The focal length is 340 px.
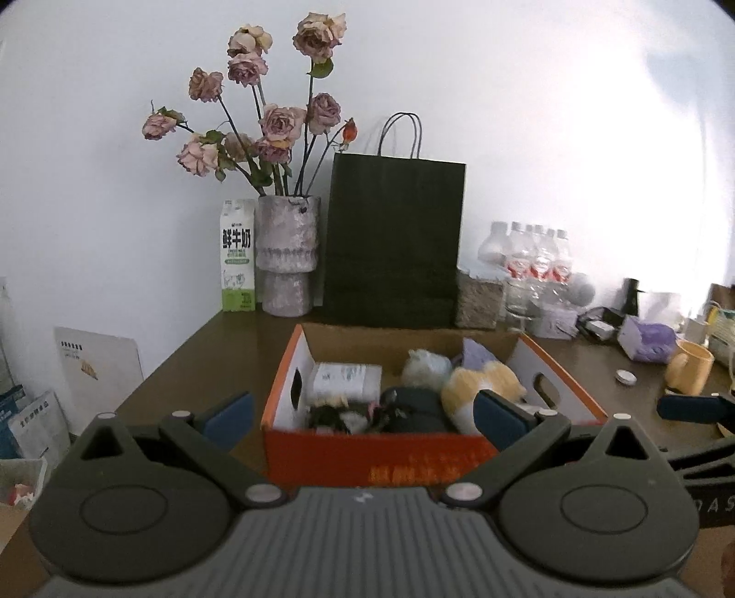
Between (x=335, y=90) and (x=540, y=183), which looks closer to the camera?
(x=335, y=90)

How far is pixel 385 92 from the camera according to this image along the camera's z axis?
2.100 ft

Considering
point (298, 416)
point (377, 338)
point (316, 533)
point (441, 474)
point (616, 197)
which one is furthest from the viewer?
point (616, 197)

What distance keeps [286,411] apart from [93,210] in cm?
89.7

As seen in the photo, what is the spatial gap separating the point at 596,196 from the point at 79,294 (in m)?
1.508

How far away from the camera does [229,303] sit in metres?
0.691

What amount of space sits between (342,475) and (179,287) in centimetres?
71.9

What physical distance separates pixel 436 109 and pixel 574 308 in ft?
1.849

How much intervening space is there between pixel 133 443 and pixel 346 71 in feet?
2.579

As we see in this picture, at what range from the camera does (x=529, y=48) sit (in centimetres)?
57.8

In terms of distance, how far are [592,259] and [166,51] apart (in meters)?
1.244

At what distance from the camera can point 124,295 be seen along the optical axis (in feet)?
2.624

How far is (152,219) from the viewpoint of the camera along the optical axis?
28.99 inches

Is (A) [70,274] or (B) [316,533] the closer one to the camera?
(B) [316,533]

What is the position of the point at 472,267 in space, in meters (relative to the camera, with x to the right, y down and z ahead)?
(0.227, -0.084, 0.692)

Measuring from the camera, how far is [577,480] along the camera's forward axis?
0.055 m

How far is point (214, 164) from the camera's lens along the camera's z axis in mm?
526

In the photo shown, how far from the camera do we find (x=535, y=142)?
2.168ft

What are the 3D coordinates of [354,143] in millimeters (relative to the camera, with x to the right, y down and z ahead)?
(-20, -354, 680)

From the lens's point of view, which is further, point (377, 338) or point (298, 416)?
point (377, 338)

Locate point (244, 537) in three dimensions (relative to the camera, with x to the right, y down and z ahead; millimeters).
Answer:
(-20, 37, 44)

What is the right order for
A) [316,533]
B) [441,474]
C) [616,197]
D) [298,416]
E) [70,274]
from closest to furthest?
[316,533]
[441,474]
[298,416]
[616,197]
[70,274]

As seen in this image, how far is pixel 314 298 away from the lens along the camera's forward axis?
746 mm
